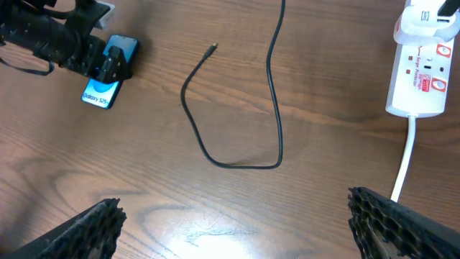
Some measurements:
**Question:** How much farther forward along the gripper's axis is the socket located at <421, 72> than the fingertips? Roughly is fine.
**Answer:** 26cm

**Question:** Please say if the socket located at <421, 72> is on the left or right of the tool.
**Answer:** right

